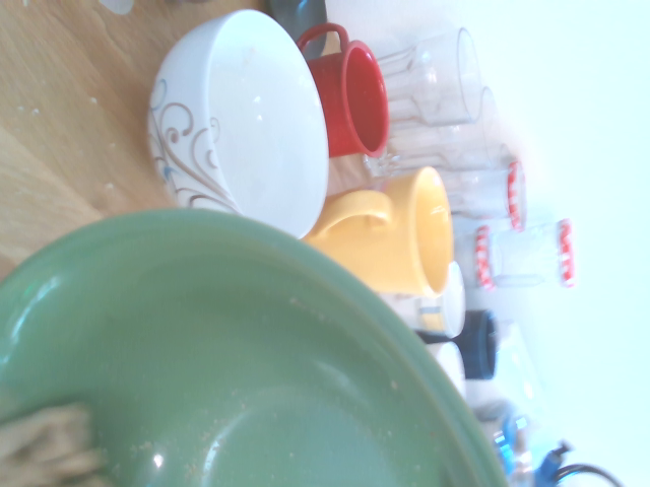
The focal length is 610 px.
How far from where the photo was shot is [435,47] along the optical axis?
2.204 feet

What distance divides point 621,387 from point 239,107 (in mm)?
692

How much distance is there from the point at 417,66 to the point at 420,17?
0.055m

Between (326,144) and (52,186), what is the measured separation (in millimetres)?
189

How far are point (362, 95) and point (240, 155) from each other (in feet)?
0.444

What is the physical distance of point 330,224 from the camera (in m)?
0.467

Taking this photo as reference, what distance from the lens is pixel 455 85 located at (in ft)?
2.217

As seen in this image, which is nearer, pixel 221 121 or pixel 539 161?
pixel 221 121

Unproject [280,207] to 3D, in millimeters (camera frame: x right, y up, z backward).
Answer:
(-31, 21, -420)

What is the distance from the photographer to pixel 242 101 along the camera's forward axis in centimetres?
42.5

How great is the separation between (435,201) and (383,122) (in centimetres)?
8.0

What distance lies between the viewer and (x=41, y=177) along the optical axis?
30.2 centimetres

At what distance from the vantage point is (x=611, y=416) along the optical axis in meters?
0.877

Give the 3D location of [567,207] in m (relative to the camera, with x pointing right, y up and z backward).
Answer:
(0.292, 0.037, -0.752)

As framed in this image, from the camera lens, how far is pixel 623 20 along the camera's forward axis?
62.9 cm

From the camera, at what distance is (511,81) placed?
27.37 inches

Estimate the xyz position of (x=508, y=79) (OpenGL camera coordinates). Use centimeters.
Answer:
(20.4, 17.8, -69.6)

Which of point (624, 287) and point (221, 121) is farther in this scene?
point (624, 287)

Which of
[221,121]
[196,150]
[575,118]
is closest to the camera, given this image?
[196,150]

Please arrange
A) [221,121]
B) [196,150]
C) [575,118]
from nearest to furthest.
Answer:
[196,150]
[221,121]
[575,118]

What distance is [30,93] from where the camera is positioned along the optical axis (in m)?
0.299

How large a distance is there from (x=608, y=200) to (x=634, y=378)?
26.9 cm

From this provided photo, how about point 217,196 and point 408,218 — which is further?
point 408,218
